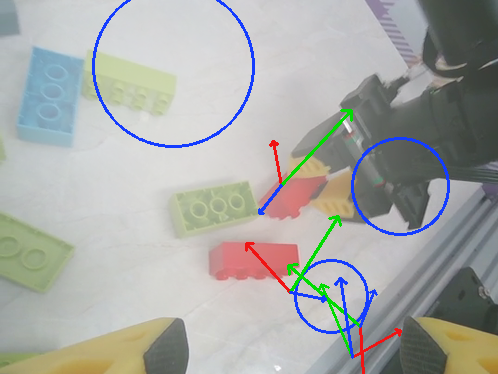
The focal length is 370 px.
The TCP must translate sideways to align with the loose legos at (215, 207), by 6cm left.
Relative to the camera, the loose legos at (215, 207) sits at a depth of 29cm.
